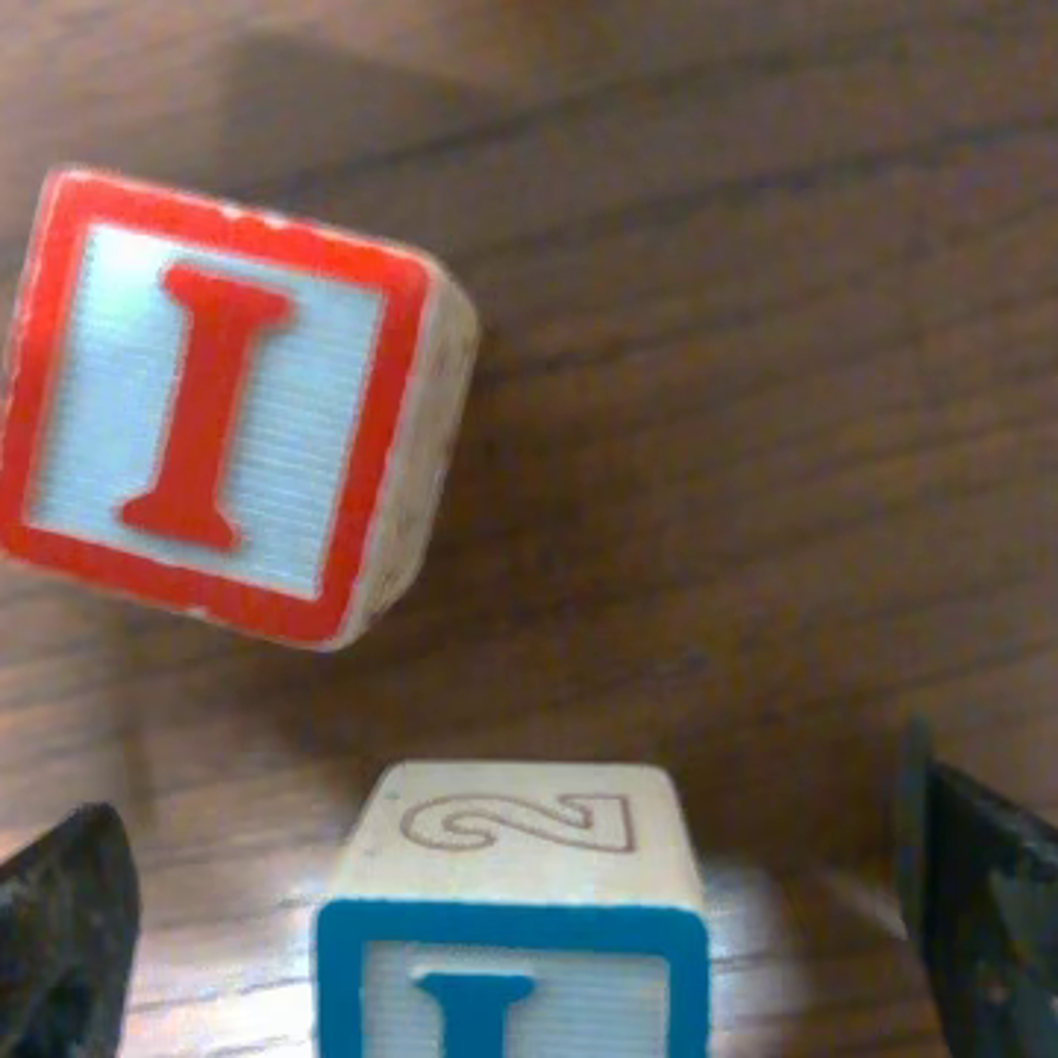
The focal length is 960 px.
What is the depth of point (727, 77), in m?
0.09
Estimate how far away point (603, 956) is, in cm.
6.8
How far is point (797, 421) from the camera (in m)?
0.10
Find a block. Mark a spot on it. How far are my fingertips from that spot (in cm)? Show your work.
Where the fingertips would meet: at (488, 875), depth ≈ 9.5 cm
Block: at (242, 365), depth ≈ 6.8 cm
Ahead = object depth - fingertip depth = 6.8 - 9.5 = -2.7 cm
Right of the fingertips ≈ -1.7 cm
Down from the fingertips ≈ -4.6 cm
Total distance = sqrt(ahead^2 + right^2 + down^2) = sqrt((-2.7)^2 + (-1.7)^2 + (-4.6)^2) = 5.6 cm
